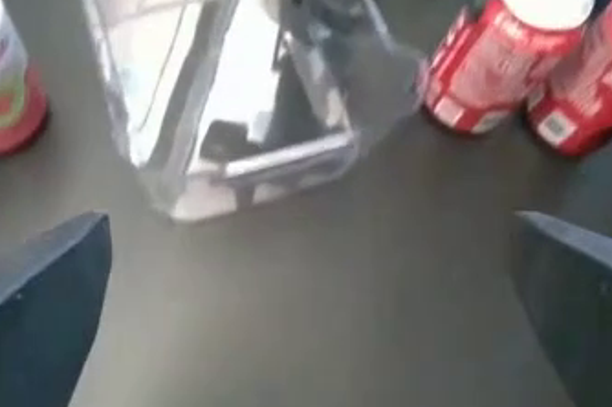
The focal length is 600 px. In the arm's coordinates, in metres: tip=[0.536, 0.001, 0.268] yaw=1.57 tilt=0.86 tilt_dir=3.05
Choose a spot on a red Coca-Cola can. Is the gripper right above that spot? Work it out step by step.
Red Coca-Cola can: pixel (501, 50)
Going straight down, the gripper lands at: (239, 395)
Error right in the picture ≈ 0.132 m
Error up in the picture ≈ 0.162 m
Picture right, in the arm's axes = (cos(yaw), sin(yaw)) = (cos(1.57), sin(1.57)) = (0.001, 1.000)
Picture up, in the arm's axes = (-sin(yaw), cos(yaw)) = (-1.000, 0.001)
Move = error right * picture right + error up * picture up = 0.132 * (0.001, 1.000) + 0.162 * (-1.000, 0.001) = (-0.162, 0.132) m
Target = tip + move = (0.536, 0.001) + (-0.162, 0.132) = (0.374, 0.133) m
Distance to move = sqrt((-0.162)^2 + 0.132^2) = 0.209 m
Lined up (within 0.02 m)? 0.209 >= 0.02, so no
